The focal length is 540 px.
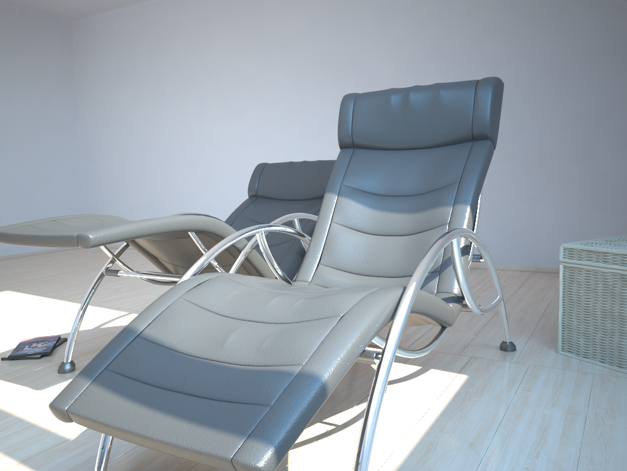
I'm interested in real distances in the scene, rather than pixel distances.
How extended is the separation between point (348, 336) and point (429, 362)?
136 cm

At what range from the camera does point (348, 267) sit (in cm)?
223

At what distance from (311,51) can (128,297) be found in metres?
2.94

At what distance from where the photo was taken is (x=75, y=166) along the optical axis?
7.12 meters

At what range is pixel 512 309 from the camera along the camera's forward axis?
3.33 metres

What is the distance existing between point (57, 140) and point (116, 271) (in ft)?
16.6

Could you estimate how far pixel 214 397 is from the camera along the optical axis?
3.88 feet

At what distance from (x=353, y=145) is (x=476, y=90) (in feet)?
2.15

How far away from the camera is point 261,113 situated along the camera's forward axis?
5707mm

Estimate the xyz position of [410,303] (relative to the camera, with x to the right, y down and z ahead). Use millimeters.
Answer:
(244, 170, 1366)

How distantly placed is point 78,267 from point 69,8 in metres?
3.24

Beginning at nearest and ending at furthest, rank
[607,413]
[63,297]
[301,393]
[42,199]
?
[301,393] → [607,413] → [63,297] → [42,199]

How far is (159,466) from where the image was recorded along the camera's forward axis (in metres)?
1.64

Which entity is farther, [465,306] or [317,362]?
[465,306]

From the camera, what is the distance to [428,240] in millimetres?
2111

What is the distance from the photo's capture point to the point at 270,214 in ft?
11.0

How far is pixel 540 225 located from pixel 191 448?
403 cm

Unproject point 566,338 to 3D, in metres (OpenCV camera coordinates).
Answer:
(1.15, 0.47, 2.48)

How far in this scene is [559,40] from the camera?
13.9ft

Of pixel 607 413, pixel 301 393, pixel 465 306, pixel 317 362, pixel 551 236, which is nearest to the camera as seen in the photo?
pixel 301 393

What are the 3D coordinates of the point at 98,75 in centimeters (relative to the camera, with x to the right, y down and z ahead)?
(-273, -202, 689)

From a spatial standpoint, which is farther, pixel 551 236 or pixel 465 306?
pixel 551 236

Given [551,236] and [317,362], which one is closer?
[317,362]
